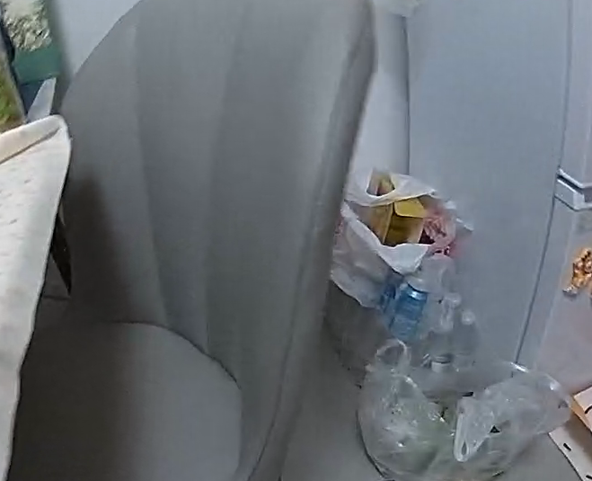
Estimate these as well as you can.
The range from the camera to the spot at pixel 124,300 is 748mm.
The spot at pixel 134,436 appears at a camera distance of 577mm.
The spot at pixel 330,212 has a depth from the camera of 419mm.
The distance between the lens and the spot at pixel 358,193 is 1203mm.
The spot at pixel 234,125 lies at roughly 582mm from the camera.
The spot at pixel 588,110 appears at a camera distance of 727mm.
